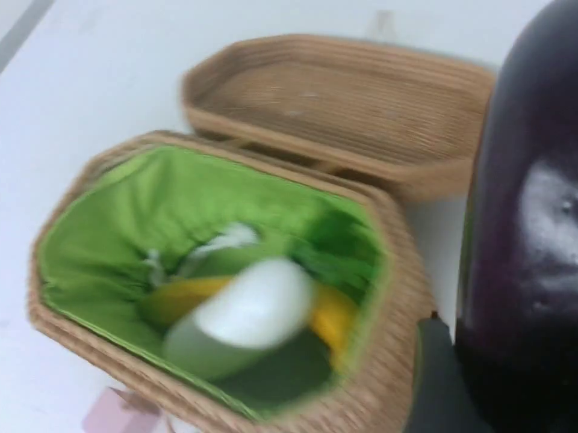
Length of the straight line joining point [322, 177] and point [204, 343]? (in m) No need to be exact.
0.13 meters
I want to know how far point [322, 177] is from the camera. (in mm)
351 millimeters
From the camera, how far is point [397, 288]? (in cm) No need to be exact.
30 centimeters
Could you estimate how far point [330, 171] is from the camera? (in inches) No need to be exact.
15 inches
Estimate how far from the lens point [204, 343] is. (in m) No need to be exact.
0.35 meters
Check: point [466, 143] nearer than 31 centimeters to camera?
no
